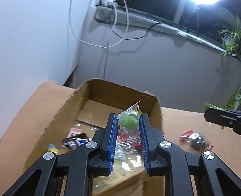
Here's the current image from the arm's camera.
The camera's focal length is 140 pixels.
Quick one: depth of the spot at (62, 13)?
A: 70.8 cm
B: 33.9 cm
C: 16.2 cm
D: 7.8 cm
B
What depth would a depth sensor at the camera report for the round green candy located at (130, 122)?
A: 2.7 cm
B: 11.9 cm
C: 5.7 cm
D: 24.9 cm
B
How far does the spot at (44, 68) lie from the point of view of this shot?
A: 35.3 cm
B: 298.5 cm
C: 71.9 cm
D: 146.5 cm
A
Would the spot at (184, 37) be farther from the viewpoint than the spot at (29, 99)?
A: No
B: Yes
B
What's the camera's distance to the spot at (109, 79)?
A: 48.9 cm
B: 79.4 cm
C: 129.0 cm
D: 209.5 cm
B
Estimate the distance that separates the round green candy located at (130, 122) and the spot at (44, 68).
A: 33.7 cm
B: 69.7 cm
A
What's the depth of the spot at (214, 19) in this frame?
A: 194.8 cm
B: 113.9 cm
B
